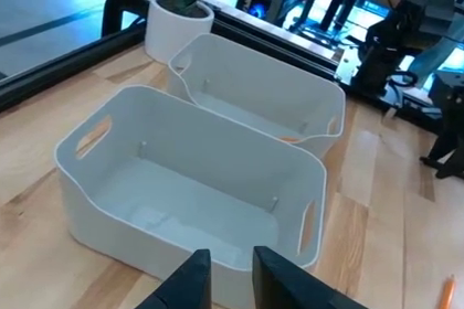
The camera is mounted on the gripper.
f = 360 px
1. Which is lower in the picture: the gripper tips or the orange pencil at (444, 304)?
The orange pencil at (444, 304).
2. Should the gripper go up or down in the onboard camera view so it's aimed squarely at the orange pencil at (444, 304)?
Down.
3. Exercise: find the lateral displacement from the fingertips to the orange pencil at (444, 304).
Right by 23.1 cm.
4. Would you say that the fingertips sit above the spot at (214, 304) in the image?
Yes.
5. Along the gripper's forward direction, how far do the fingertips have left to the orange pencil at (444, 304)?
19.5 cm.
